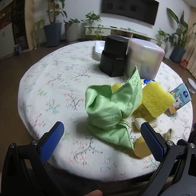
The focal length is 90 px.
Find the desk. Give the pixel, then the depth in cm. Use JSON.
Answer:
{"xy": [57, 93], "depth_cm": 19.8}

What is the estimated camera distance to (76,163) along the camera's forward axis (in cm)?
10.9

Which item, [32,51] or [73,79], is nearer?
[73,79]

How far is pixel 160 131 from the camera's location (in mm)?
148

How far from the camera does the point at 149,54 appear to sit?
180 mm

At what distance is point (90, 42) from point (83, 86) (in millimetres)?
377

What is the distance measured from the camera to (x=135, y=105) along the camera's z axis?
0.125 meters

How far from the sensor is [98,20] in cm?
139.8

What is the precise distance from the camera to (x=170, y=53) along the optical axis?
5.604ft

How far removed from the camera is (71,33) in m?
1.475

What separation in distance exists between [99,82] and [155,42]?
2.290 metres

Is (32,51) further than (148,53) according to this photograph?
Yes

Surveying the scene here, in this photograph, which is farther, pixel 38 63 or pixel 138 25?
pixel 138 25

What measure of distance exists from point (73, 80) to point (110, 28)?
1.864m

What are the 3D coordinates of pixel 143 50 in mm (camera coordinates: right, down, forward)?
(106, -111, 179)

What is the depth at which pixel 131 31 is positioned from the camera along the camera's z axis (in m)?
1.538

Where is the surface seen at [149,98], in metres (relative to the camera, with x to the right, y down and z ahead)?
(0.088, 0.000, 0.143)

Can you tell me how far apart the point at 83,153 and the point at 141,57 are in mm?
232
